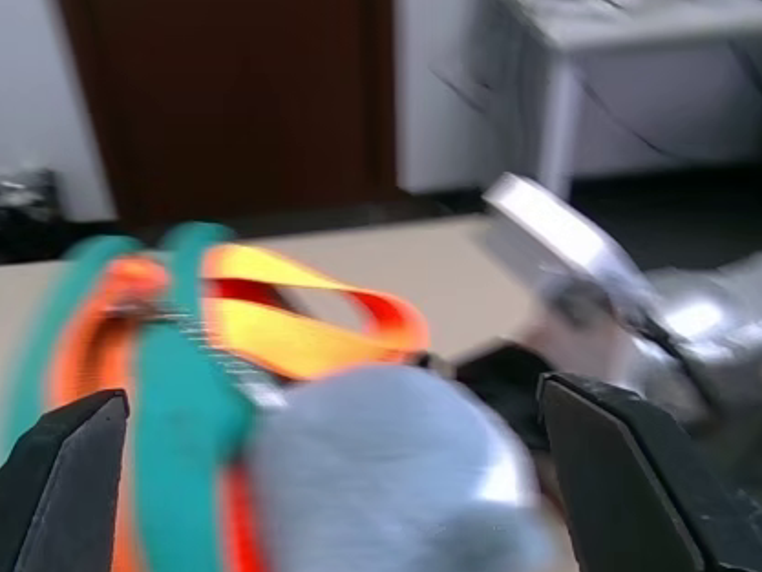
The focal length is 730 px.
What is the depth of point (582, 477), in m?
0.108
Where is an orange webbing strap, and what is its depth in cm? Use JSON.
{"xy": [300, 348], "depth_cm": 23.0}
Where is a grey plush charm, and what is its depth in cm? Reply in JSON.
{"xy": [393, 485], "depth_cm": 17.0}
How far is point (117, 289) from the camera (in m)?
0.223
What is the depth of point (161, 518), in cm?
18.7
